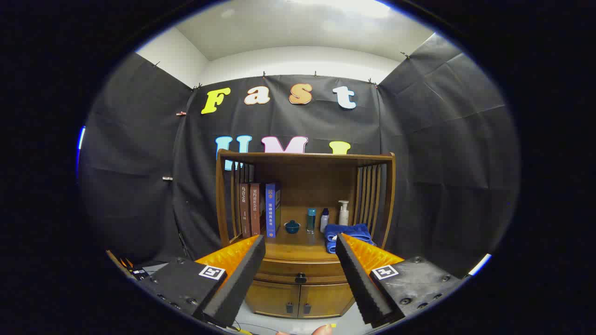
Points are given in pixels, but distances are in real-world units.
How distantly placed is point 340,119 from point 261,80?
0.956m

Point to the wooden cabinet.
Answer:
(302,298)

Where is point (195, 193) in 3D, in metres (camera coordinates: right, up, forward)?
(-0.873, -0.187, 1.035)

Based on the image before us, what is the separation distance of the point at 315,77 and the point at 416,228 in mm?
1769

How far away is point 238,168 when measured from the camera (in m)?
0.575

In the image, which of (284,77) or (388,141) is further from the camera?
(284,77)

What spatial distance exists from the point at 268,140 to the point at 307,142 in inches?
11.49

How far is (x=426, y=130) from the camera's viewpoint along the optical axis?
0.714m

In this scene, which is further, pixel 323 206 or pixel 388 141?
pixel 388 141

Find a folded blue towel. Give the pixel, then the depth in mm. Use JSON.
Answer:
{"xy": [358, 231], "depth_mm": 498}

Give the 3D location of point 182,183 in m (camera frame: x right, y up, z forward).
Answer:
(-1.012, -0.093, 1.012)

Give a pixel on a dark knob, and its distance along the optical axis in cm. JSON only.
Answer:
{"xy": [301, 278], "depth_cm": 38.1}

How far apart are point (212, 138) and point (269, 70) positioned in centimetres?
116.1

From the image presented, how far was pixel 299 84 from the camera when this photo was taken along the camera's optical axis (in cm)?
126.4

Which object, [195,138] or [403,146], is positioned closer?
[403,146]

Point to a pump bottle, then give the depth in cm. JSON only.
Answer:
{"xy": [343, 213], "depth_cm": 65.4}

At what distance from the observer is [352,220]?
28.77 inches

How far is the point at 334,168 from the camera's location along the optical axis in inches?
30.00

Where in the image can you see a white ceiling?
[298, 28]

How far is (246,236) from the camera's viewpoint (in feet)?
1.830

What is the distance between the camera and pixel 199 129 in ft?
3.642

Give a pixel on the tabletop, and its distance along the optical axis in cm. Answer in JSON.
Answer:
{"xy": [298, 249], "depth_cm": 49.5}

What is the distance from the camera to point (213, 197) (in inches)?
41.05
